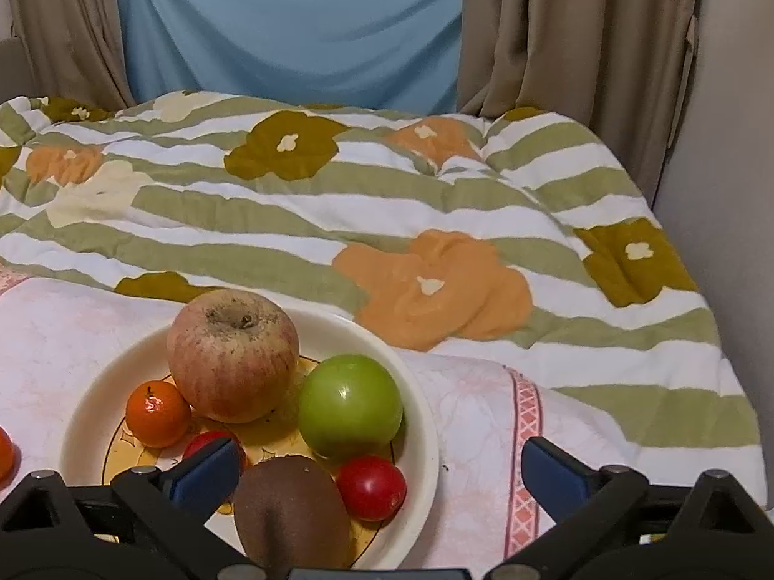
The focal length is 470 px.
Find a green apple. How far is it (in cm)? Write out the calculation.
Position in the image: (350, 414)
Edges: (350, 354), (350, 457)
Span in the image = 457 - 354 = 103 px
Actual span ≈ 5.0 cm
Depth = focal length × actual span / span in the image = 470 × 5.0 / 103 = 22.8 cm
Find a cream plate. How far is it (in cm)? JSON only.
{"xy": [97, 448], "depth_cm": 22.2}
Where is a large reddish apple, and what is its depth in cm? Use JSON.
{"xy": [232, 346], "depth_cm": 21.2}
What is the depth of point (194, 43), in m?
1.231
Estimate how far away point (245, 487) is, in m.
0.194
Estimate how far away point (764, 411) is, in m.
0.629
